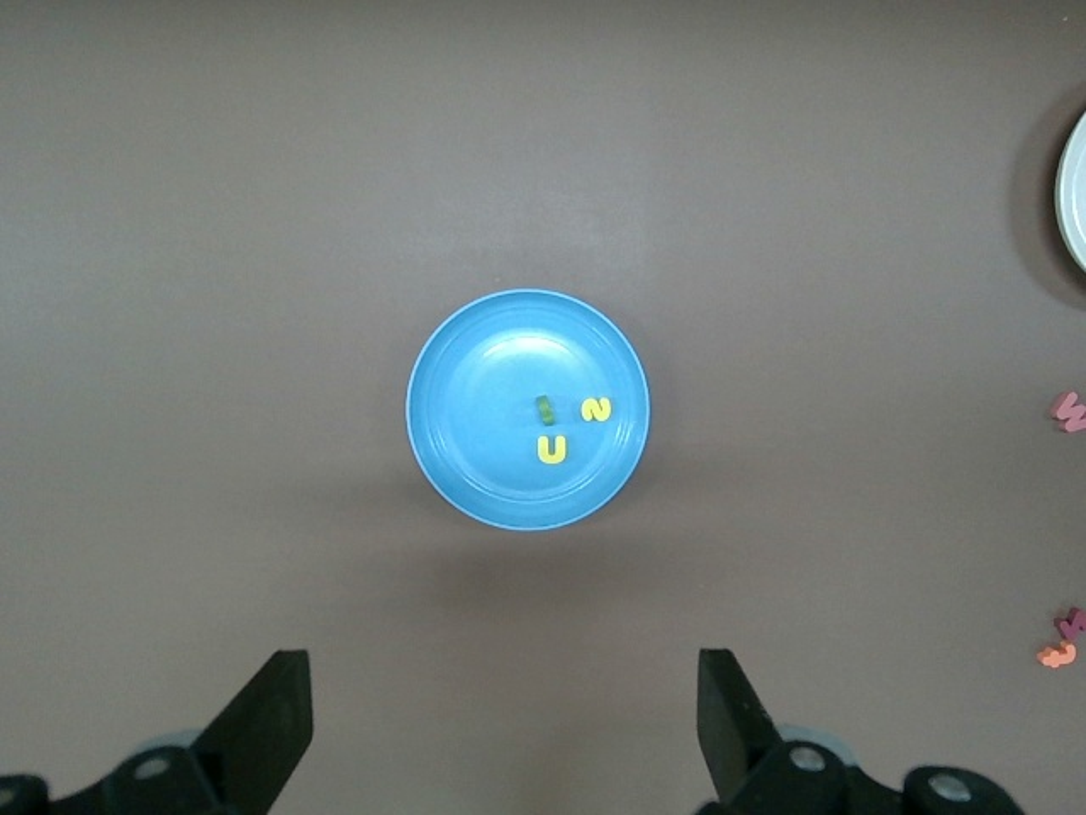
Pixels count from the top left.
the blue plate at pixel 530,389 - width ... 197 mm
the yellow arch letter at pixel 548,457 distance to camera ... 552 mm
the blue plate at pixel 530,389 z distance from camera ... 550 mm
